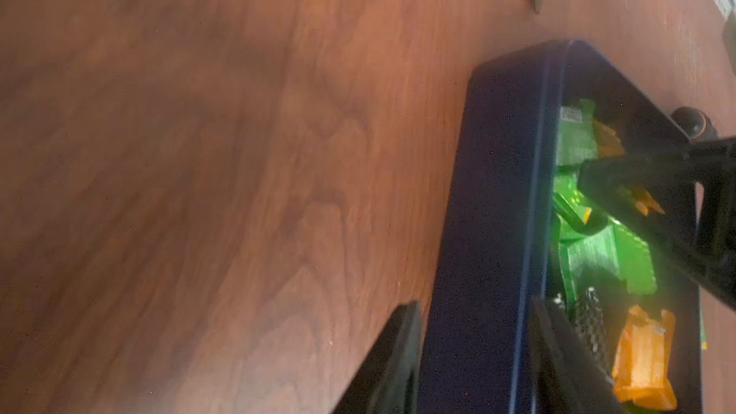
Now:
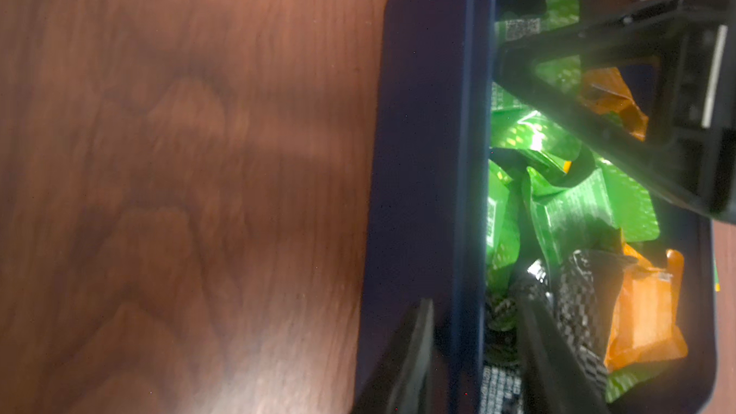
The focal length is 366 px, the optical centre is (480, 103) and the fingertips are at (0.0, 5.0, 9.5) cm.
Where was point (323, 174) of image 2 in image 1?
[418, 193]
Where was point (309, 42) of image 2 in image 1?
[417, 99]
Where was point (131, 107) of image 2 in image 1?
[320, 134]
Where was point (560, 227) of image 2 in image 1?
[578, 268]
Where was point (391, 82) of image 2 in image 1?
[469, 133]
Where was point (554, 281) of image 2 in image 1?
[571, 312]
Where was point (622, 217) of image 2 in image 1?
[626, 271]
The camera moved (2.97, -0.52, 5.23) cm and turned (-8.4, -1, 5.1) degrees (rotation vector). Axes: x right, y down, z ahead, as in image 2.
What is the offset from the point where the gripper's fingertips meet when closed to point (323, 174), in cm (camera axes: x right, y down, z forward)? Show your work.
Match in image 1: (418, 193)
Lens distortion: small
Without the rotation = (418, 193) rotated by (8.4, 1, -5.1) degrees = (432, 142)
Disparity in x = 432 - 323 = 109 px
Pixels from centre = 432 - 480 = -48 px
Depth = (focal length · move right - pixels from centre · move ahead) / disparity = (366 · 2.97 - (-48) · 5.23) / 109 = (1087.02 - (-251.04)) / 109 = 1338.06 / 109 = 12.3 cm
Right of the camera ≈ -5.3 cm
Down from the camera ≈ 2.2 cm
From the fingertips = (right, down, depth) - fingertips = (-5.3, 2.2, 12.3) - (0.0, 5.0, 9.5) = (-5.3, -2.8, 2.8) cm
Between the fingers? no
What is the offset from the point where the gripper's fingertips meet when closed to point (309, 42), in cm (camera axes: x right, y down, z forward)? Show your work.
Match in image 1: (417, 99)
Lens distortion: small
Without the rotation = (417, 99) rotated by (8.4, 1, -5.1) degrees = (420, 50)
Disparity in x = 420 - 309 = 111 px
Pixels from centre = 420 - 480 = -60 px
Depth = (focal length · move right - pixels from centre · move ahead) / disparity = (366 · 2.97 - (-60) · 5.23) / 111 = (1087.02 - (-313.8)) / 111 = 1400.82 / 111 = 12.6 cm
Right of the camera = (x - centre x) · depth / focal length = (309 - 480) · 12.6 / 366 = -5.9 cm
Down from the camera = (y - centre y) · depth / focal length = (42 - 103) · 12.6 / 366 = -2.1 cm
From the fingertips = (right, down, depth) - fingertips = (-5.9, -2.1, 12.6) - (0.0, 5.0, 9.5) = (-5.9, -7.1, 3.1) cm
Between the fingers? no
